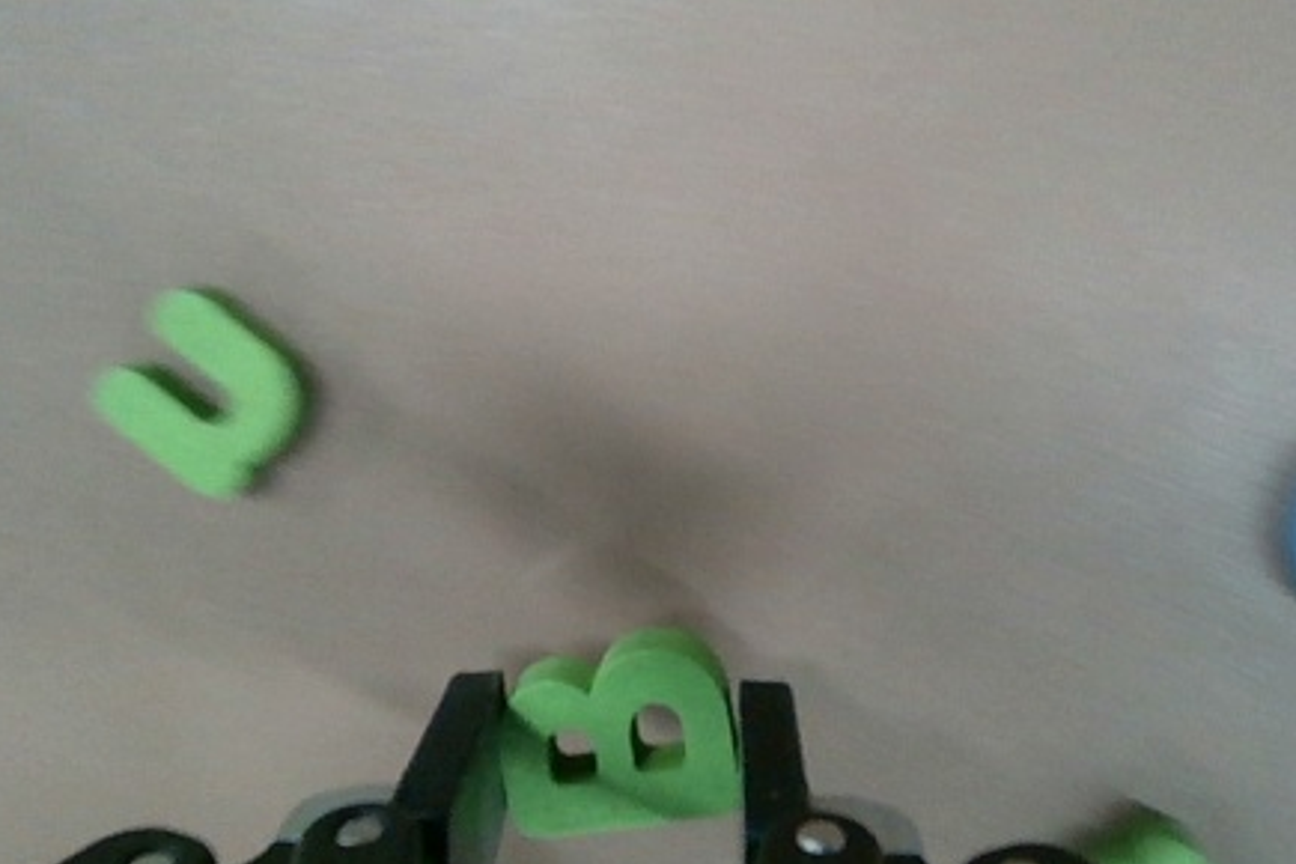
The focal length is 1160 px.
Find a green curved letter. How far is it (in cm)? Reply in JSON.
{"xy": [260, 406], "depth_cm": 16.0}
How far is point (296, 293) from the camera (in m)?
0.164
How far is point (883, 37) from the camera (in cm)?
15.8
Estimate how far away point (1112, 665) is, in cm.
17.2
